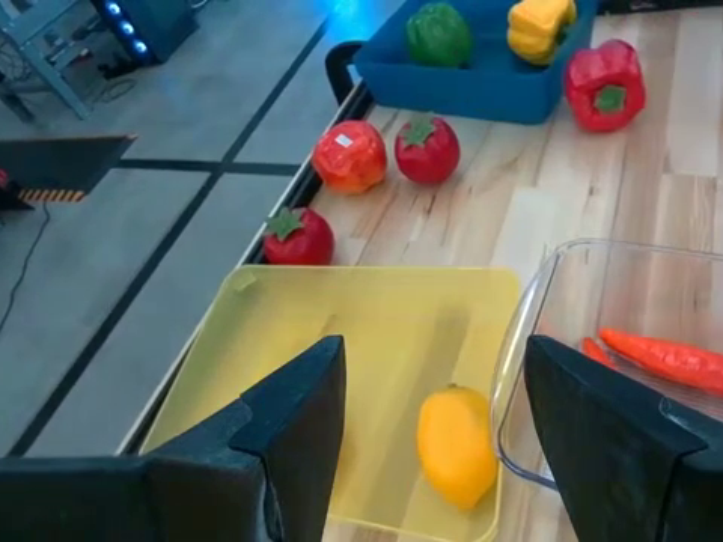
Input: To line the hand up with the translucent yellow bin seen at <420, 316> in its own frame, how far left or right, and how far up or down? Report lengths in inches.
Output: 0.6 right, then 4.8 down
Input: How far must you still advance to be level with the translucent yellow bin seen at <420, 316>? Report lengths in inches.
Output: 11.4
